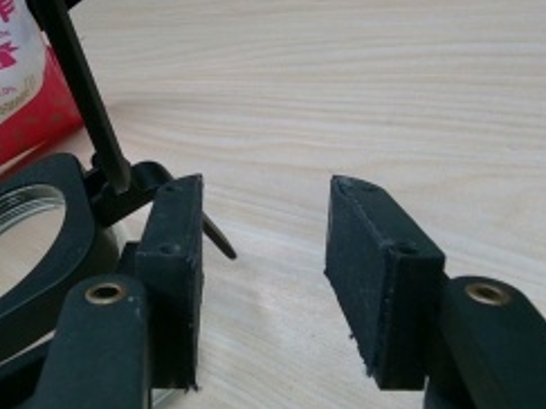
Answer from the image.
> What's the distance to the spot at pixel (x=457, y=248) from the camera position? In cm, please.
19.9 cm.
> Is the spot at pixel (x=50, y=25) more in the foreground than the spot at pixel (x=273, y=68)?
Yes.
> Compare the depth of the spot at pixel (x=273, y=403) and the spot at pixel (x=12, y=147); which is closer to the camera?
The spot at pixel (x=273, y=403).
> How far from the camera would you say the spot at pixel (x=342, y=104) is? In cm, please.
28.4 cm.
